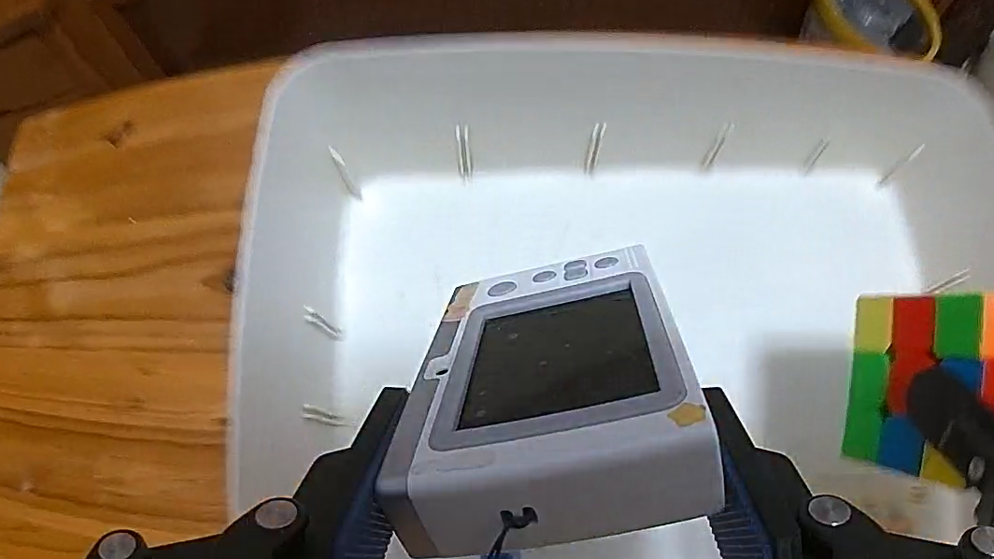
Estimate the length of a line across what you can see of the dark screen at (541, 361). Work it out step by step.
True size ≈ 3.5 cm
Edge pixels: (468, 378), (646, 339)
Size in the image = √((646 − 468)² + (378 − 339)²) = 182 px
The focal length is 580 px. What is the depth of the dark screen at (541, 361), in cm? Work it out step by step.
Depth = focal length × true size ÷ size in the image = 580 × 3.5 ÷ 182 = 11.2 cm
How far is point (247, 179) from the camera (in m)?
0.259
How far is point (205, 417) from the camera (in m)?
0.216
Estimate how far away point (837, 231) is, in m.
0.268
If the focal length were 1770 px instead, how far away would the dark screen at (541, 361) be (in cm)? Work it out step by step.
Depth = focal length × true size ÷ size in the image = 1770 × 3.5 ÷ 182 = 34.0 cm
